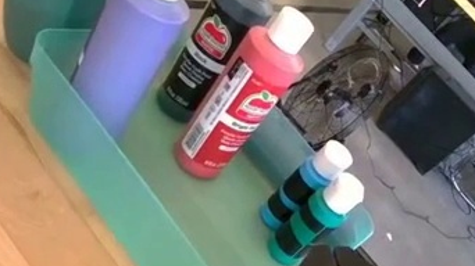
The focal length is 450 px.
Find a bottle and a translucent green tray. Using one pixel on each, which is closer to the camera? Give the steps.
Bottle: at (265, 65), depth ≈ 33.0 cm
Translucent green tray: at (167, 241), depth ≈ 28.4 cm
Comparison: 28.4 < 33.0
Answer: translucent green tray
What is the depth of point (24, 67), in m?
0.365
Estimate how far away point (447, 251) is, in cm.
240.3
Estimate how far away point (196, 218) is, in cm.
37.9
